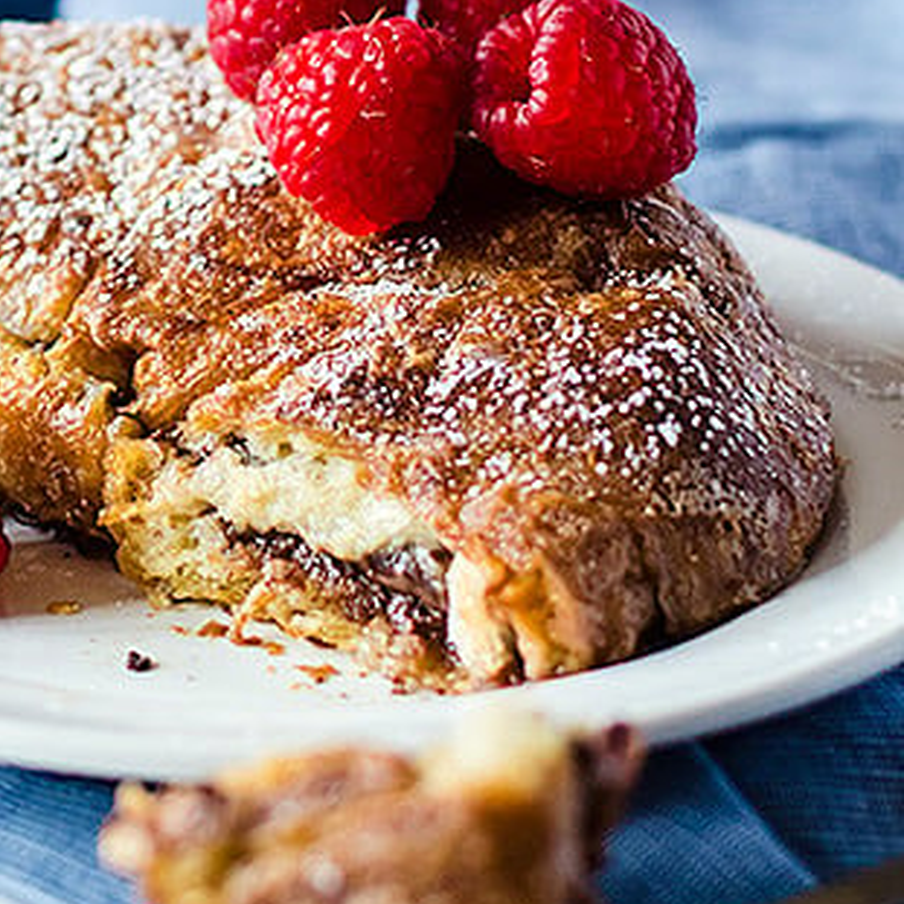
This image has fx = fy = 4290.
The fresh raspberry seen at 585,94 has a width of 2.1 cm.
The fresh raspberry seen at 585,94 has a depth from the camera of 44.7 cm.
